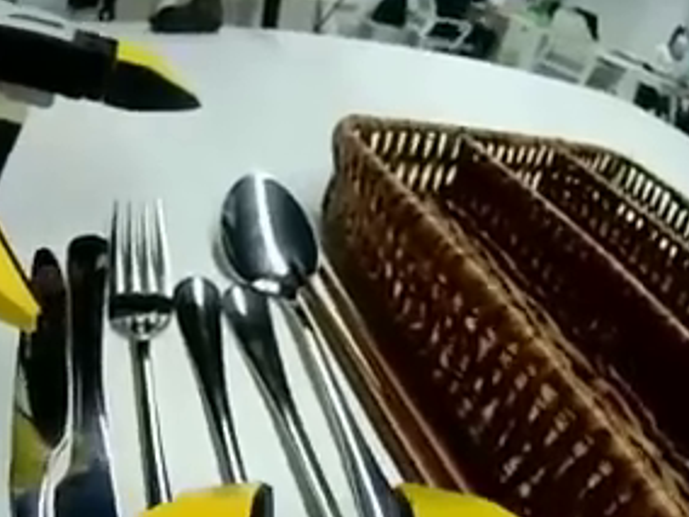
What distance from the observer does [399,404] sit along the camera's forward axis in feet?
0.573

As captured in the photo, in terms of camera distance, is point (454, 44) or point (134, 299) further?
point (454, 44)

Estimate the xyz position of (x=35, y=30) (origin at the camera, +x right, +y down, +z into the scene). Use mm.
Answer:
(-126, -95, 168)

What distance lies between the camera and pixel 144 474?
132 millimetres

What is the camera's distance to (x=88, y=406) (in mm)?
145

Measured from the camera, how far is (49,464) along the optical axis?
0.124m

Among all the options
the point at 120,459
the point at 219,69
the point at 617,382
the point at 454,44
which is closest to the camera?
the point at 120,459

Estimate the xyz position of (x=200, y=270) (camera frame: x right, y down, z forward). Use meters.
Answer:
(-0.063, 0.005, 0.218)

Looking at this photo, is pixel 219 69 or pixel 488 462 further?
pixel 219 69

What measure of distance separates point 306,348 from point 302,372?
13mm

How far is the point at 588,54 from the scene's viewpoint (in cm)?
317.3

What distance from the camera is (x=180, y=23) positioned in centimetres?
62.2

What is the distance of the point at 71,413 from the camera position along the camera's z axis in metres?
0.141

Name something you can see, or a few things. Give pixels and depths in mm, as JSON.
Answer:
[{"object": "spoon handles", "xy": [314, 476], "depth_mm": 146}, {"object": "basket", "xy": [661, 370], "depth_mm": 178}]

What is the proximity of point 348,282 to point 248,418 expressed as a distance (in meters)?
0.089

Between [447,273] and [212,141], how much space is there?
22.0 cm

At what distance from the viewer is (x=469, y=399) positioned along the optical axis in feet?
0.542

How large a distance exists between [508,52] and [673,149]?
357.5 cm
